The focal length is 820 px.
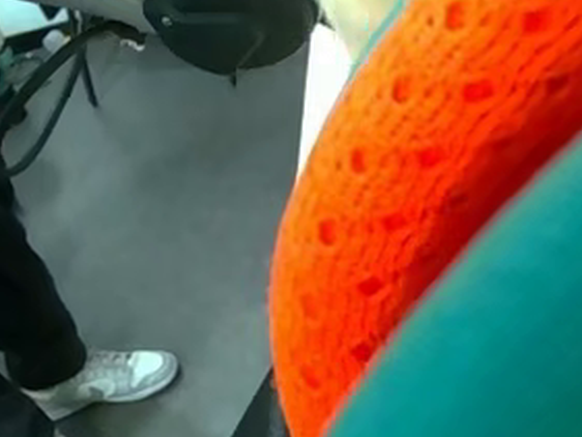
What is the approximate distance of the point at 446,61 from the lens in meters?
0.053

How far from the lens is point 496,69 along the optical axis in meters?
0.053

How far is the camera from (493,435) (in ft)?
0.150

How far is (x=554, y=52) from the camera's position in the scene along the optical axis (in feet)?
0.172

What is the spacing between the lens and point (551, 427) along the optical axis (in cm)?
4.6

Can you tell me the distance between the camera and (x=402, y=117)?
0.054m

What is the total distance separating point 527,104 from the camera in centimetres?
5.3

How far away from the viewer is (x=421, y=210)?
55 mm

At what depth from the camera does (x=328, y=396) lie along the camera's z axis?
0.192 feet
